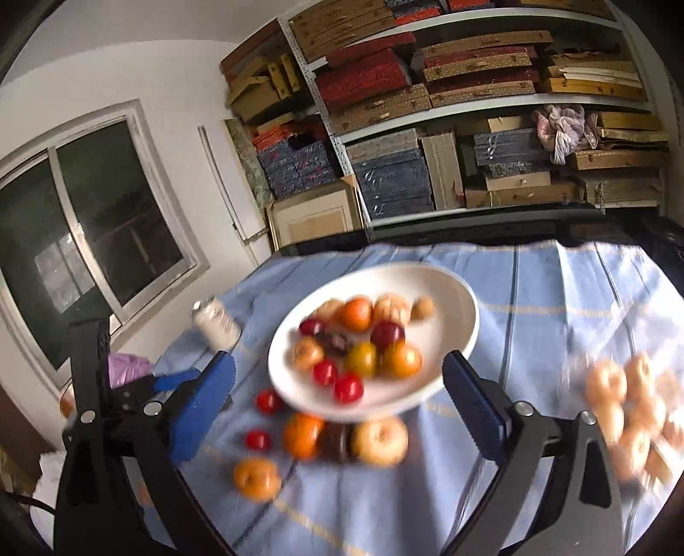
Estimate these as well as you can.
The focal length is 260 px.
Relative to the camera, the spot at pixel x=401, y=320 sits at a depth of 11.5 in.
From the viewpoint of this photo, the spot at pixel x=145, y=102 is 37.1 in away.
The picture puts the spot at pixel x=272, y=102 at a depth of 52.0 in.
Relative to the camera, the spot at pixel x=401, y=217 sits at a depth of 54.8 in.
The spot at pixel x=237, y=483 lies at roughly 6.6 in from the camera.
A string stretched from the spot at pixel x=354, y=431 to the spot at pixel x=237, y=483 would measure 4.7 in.
